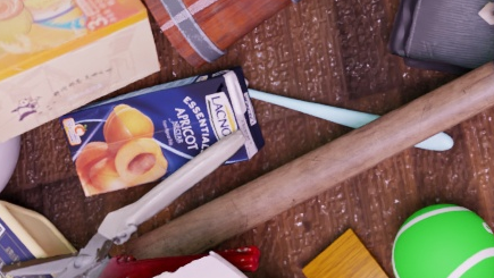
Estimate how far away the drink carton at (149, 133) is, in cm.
72.5
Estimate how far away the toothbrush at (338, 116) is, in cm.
71.2
